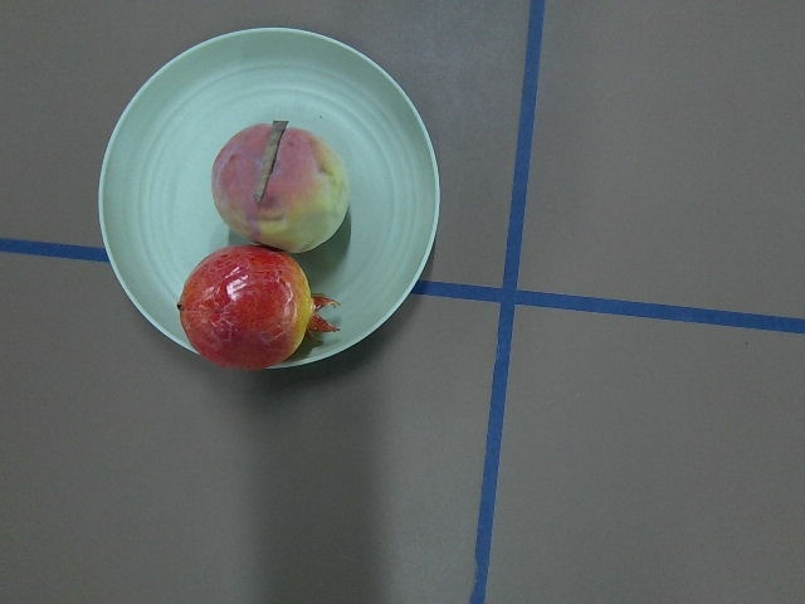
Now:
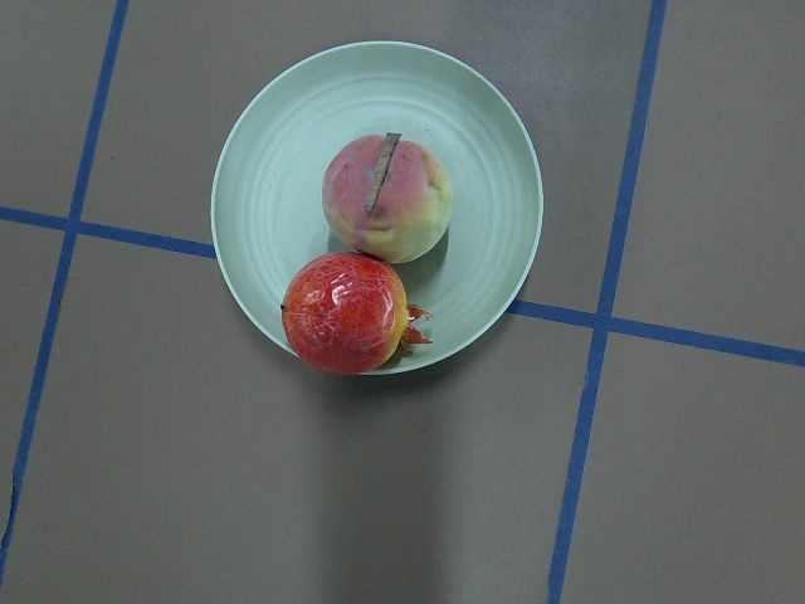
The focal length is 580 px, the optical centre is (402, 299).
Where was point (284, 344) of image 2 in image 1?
[187, 343]
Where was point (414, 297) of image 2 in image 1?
[320, 286]
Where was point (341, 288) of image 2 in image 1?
[236, 282]
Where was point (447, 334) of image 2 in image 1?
[356, 320]
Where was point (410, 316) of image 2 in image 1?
[315, 305]
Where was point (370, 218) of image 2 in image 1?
[261, 208]
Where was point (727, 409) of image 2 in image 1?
[632, 370]
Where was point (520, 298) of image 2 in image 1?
[426, 279]
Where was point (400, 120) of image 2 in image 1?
[293, 108]
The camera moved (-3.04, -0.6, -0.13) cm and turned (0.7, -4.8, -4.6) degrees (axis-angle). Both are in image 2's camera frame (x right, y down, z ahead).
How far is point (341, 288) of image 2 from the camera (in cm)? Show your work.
Same point in image 1: (236, 282)
Lens distortion: small
Corrected for the turn = (236, 282) rotated by (-0.7, 4.8, 4.6) degrees = (289, 278)
Shift in x = 289 − 341 = -52 px
Pixels from centre = 289 − 402 = -113 px
Depth = (focal length × move right − pixels from centre × move ahead) / shift = (580 × (-3.04) − (-113) × (-0.13)) / (-52) = (-1763.2 − 14.69) / (-52) = -1777.89 / (-52) = 34.2 cm
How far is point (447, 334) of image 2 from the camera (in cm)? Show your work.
Same point in image 1: (356, 320)
Lens distortion: small
Corrected for the turn = (356, 320) rotated by (-0.7, 4.8, 4.6) degrees = (403, 325)
Shift in x = 403 − 447 = -44 px
Pixels from centre = 403 − 402 = 1 px
Depth = (focal length × move right − pixels from centre × move ahead) / shift = (580 × (-3.04) − 1 × (-0.13)) / (-44) = (-1763.2 − (-0.13)) / (-44) = -1763.07 / (-44) = 40.1 cm
